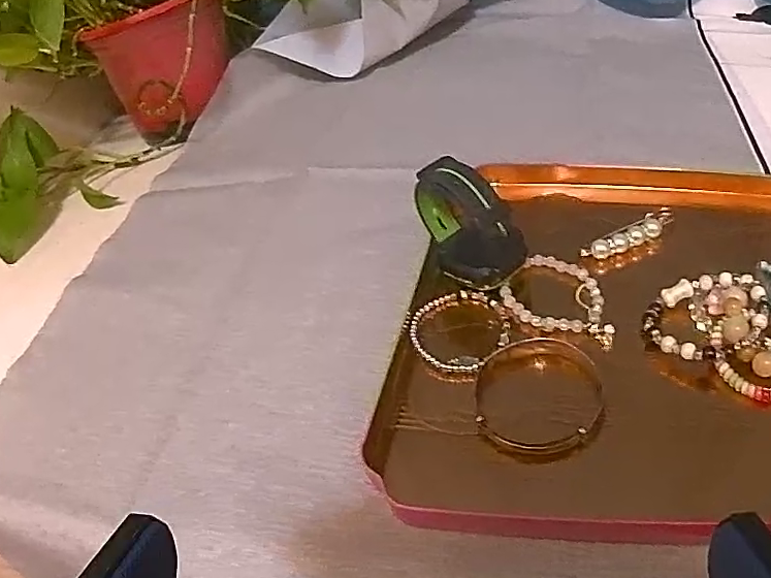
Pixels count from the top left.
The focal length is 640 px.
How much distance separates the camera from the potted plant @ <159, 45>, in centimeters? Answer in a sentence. Relative to the camera, the potted plant @ <159, 45> sits at a depth of 49.7 centimeters.
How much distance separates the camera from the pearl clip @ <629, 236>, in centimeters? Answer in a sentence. Relative to the camera, the pearl clip @ <629, 236> sits at a depth of 36.6 centimeters.
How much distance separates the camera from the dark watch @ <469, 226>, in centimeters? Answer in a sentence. Relative to the camera, the dark watch @ <469, 226> sits at a depth of 33.4 centimeters.
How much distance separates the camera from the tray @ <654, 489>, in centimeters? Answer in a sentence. Relative to the camera, the tray @ <654, 489> sits at a depth of 25.5 centimeters.
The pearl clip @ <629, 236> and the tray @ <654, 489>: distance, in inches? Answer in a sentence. Going straight from the pearl clip @ <629, 236> to the tray @ <654, 489> covers 6.6 inches.
